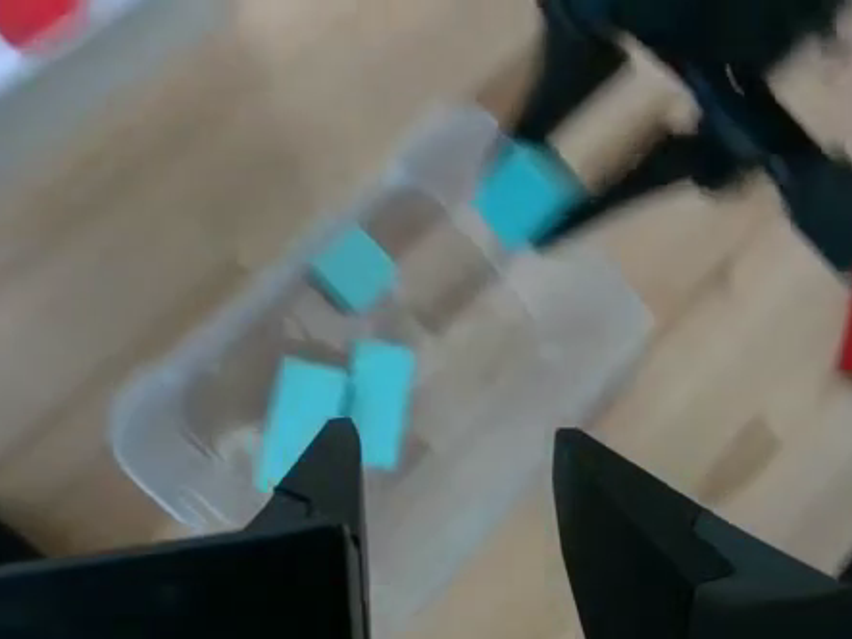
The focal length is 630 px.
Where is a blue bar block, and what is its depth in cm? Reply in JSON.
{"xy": [531, 189], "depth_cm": 23.6}
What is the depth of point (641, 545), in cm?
6.9
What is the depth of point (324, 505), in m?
0.070
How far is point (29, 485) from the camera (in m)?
0.276
